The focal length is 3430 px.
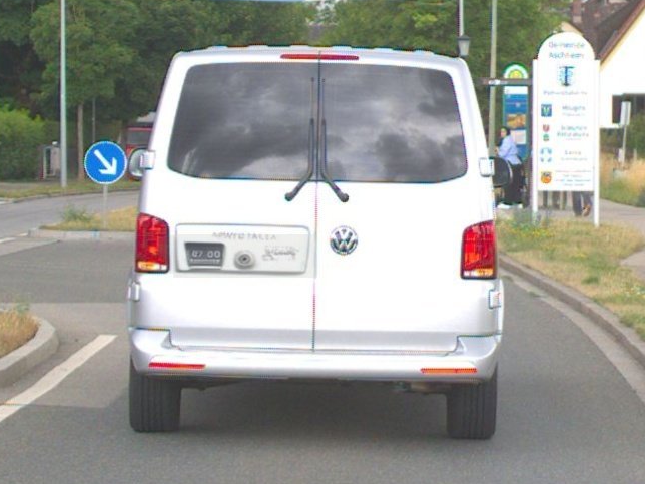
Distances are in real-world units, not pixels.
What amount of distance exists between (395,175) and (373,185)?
0.44ft

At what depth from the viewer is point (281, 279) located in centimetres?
1636

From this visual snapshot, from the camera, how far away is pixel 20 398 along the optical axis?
19.7 meters

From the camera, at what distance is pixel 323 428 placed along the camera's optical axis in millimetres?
17787

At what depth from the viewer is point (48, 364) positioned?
21.1 meters

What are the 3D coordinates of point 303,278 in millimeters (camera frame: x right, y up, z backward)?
(-86, -173, -16358)

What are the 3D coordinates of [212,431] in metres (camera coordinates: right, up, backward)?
(-0.55, -0.94, -17.26)

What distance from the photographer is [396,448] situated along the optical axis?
16697 mm

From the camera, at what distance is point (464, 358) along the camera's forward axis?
1635 centimetres

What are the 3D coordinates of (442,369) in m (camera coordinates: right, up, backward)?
(0.57, -0.60, -16.28)

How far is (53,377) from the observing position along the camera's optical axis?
21.0 metres

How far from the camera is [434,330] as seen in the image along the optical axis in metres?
16.3

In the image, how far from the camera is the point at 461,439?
17438 millimetres
